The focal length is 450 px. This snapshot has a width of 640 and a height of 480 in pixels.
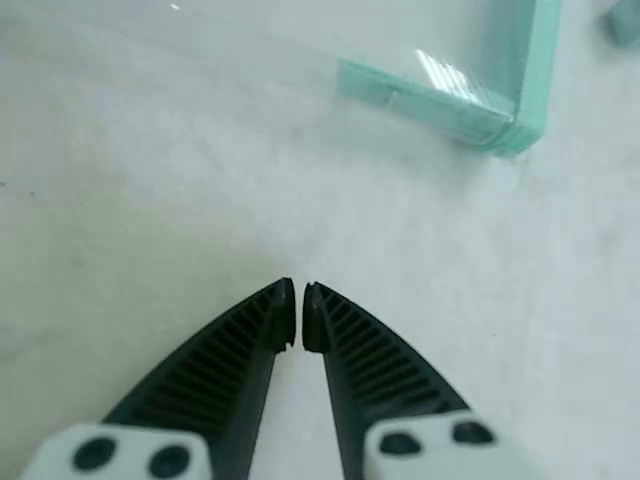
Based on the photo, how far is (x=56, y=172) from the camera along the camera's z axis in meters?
0.167

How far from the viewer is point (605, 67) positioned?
21.8 cm

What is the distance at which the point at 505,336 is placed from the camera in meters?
0.192

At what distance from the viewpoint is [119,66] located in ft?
0.574

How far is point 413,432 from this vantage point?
8.0cm

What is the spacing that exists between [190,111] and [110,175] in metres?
0.039

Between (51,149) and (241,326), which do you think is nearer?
(241,326)

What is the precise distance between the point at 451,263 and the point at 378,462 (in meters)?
0.128

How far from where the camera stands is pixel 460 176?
0.649ft

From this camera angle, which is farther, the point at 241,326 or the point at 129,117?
the point at 129,117

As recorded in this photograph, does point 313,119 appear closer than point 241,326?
No

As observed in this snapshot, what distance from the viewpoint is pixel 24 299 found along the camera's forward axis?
0.159 metres

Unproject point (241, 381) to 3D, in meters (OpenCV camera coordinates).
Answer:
(-0.019, 0.031, 0.098)

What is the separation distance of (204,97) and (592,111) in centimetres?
17.8

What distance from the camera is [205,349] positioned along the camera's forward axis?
0.106 meters

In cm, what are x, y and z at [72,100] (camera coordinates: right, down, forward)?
(-9.7, -5.3, 17.1)

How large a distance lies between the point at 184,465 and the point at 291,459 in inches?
4.11

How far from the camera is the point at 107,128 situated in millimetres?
172

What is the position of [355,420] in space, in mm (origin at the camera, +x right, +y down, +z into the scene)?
(5, 35, 88)

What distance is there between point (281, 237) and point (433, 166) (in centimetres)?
7.3

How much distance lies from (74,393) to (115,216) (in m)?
0.064
